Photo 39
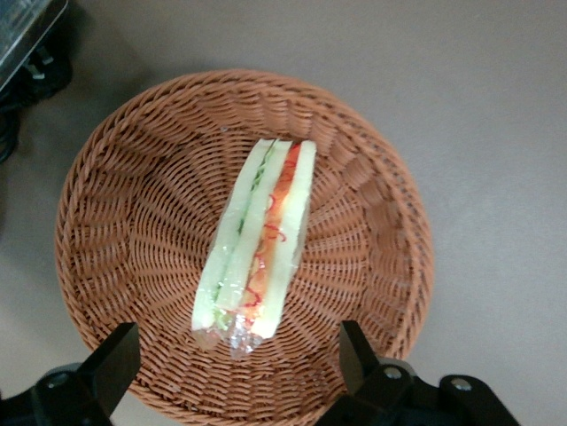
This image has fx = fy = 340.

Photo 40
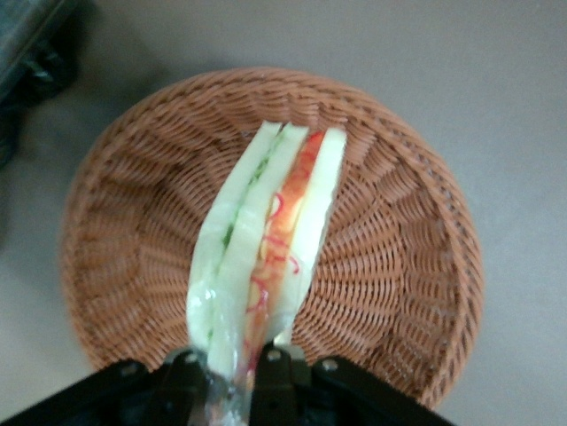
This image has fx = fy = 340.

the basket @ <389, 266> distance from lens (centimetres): 25.6
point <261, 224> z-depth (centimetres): 13.9
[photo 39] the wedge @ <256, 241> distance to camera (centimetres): 20.8
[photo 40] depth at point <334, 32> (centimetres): 24.2
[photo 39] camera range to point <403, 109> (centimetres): 27.5
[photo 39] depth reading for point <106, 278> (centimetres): 30.2
